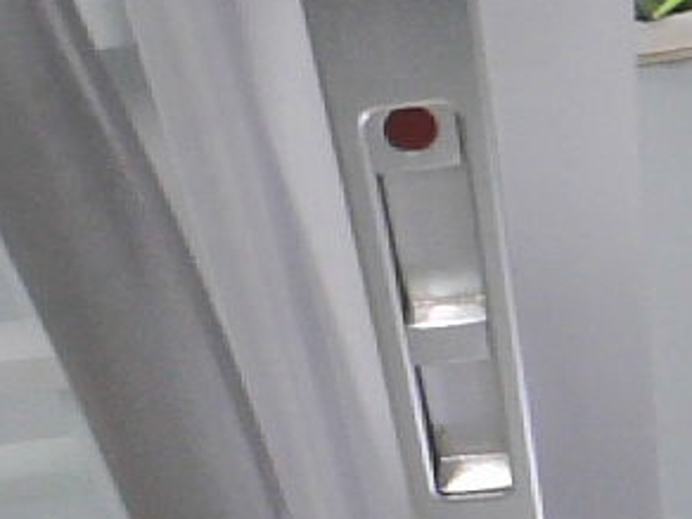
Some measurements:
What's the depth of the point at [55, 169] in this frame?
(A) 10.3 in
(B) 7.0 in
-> (B) 7.0 in
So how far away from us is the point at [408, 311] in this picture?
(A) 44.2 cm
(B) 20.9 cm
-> (B) 20.9 cm
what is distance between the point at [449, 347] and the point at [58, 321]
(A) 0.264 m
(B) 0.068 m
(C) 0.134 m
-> (B) 0.068 m
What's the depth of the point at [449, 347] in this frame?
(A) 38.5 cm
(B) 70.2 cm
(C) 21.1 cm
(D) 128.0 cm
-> (C) 21.1 cm
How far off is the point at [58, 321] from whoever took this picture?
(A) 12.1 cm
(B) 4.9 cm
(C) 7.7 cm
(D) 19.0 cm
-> (D) 19.0 cm
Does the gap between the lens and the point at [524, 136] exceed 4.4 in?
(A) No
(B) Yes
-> (B) Yes
